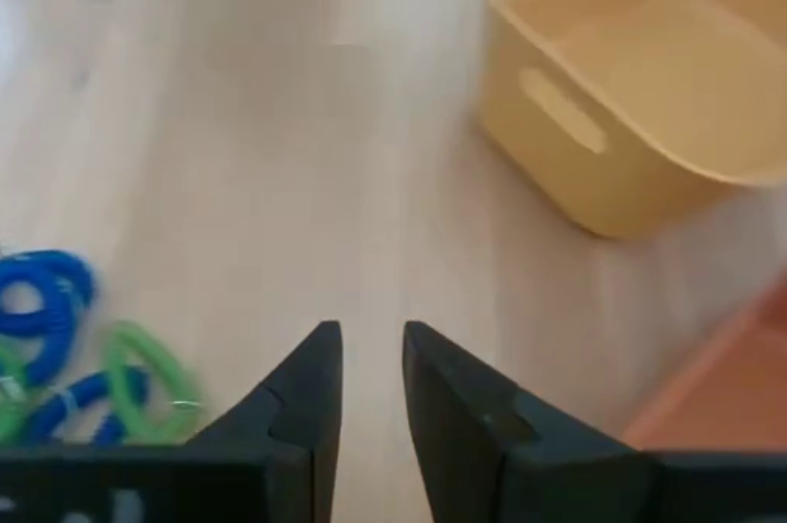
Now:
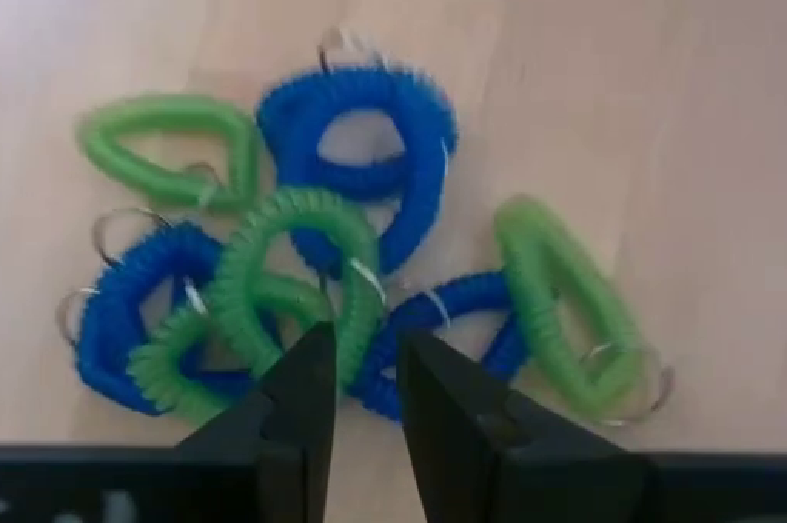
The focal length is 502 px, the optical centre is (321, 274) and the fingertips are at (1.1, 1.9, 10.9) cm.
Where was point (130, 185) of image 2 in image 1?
out of view
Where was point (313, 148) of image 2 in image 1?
out of view
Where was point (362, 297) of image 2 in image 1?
[12, 403]
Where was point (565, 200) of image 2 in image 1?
[159, 321]
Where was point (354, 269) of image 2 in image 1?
[4, 383]
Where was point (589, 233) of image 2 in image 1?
[173, 337]
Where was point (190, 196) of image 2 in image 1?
out of view
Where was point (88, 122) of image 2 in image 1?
out of view
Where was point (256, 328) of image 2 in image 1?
out of view
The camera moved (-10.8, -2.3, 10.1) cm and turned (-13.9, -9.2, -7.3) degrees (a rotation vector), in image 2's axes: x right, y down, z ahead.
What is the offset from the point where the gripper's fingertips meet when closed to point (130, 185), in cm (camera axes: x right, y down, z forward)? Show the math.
Match in image 1: out of view, so can't triangulate
Depth by eye ≈ 15.1 cm
Right of the camera = (x - centre x) * depth / focal length = (130 - 321) * 15.1 / 502 = -5.7 cm
Down from the camera = (y - centre y) * depth / focal length = (185 - 274) * 15.1 / 502 = -2.7 cm
Offset = (right, down, depth) - fingertips = (-5.7, -2.7, 15.1) - (1.1, 1.9, 10.9) = (-6.8, -4.6, 4.2) cm
Between the fingers? no
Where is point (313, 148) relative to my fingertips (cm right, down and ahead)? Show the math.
Match in image 1: out of view, so can't triangulate
Depth by eye ≈ 13.9 cm
Right of the camera = (x - centre x) * depth / focal length = (313 - 321) * 13.9 / 502 = -0.2 cm
Down from the camera = (y - centre y) * depth / focal length = (148 - 274) * 13.9 / 502 = -3.5 cm
Offset = (right, down, depth) - fingertips = (-0.2, -3.5, 13.9) - (1.1, 1.9, 10.9) = (-1.3, -5.4, 3.0) cm
Between the fingers? no
